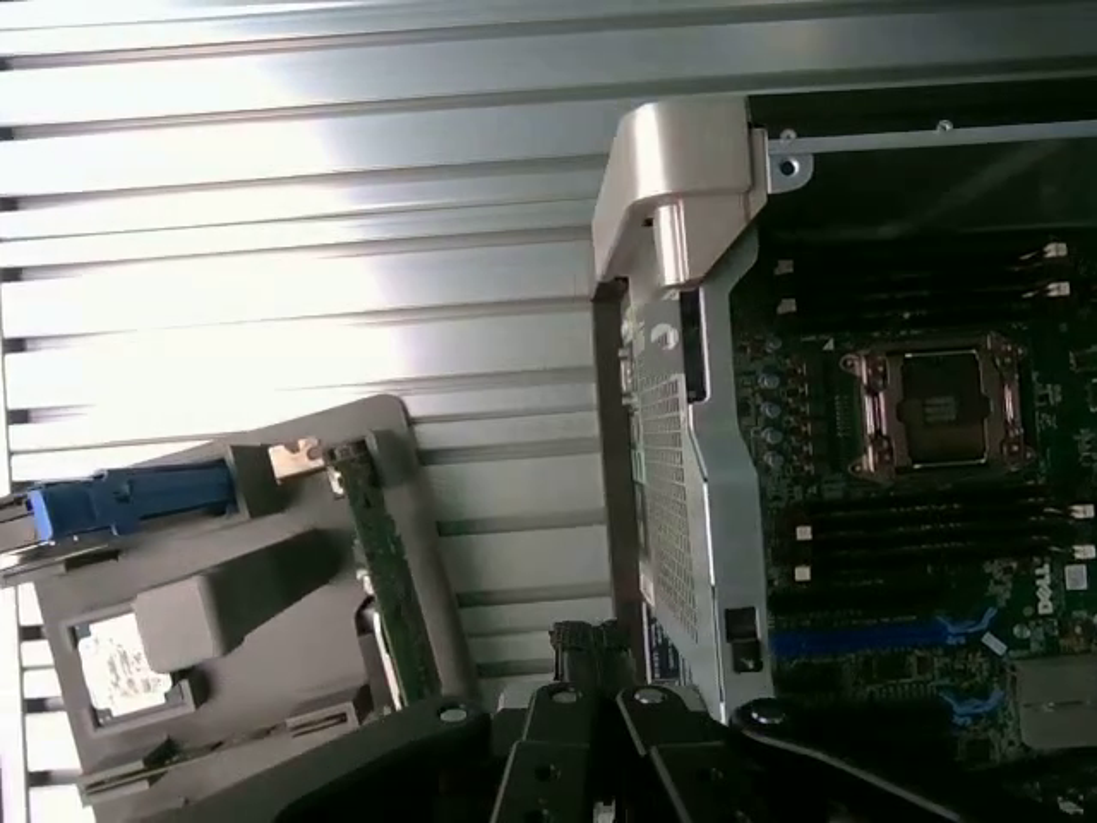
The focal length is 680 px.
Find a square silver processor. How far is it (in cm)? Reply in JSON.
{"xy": [938, 398], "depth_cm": 35.6}
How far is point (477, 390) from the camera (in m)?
0.374
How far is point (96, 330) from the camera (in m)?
0.373
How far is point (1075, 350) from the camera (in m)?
0.360
